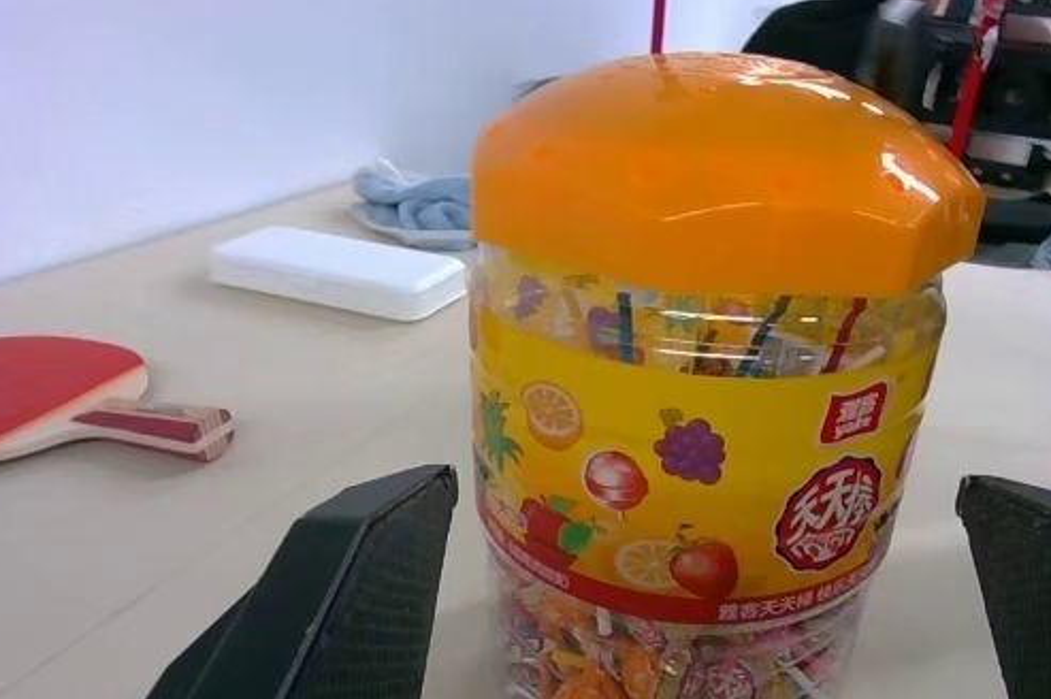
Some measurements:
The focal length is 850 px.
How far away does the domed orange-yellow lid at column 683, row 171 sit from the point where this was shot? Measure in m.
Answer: 0.167 m
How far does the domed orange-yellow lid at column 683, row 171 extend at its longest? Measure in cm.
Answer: 11.3 cm
